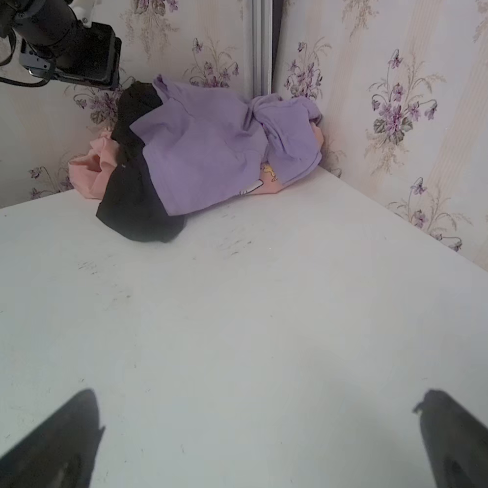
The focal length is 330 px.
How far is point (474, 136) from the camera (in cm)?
43.6
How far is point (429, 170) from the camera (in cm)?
49.2
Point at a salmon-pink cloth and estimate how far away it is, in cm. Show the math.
Location: (85, 180)
Edges: (80, 193), (104, 136)
Size in pixels = √((104 - 80)² + (193 - 136)²) = 62 px
Real size ≈ 9.6 cm
Depth = focal length × real size / size in pixels = 330 × 9.6 / 62 = 51.1 cm
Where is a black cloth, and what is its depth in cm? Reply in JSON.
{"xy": [131, 211], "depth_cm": 48.6}
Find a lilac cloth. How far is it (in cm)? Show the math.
Location: (203, 135)
Edges: (143, 153), (313, 103)
Size in pixels = √((313 - 143)² + (153 - 103)²) = 177 px
Real size ≈ 32.8 cm
Depth = focal length × real size / size in pixels = 330 × 32.8 / 177 = 61.2 cm
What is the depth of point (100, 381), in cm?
31.0
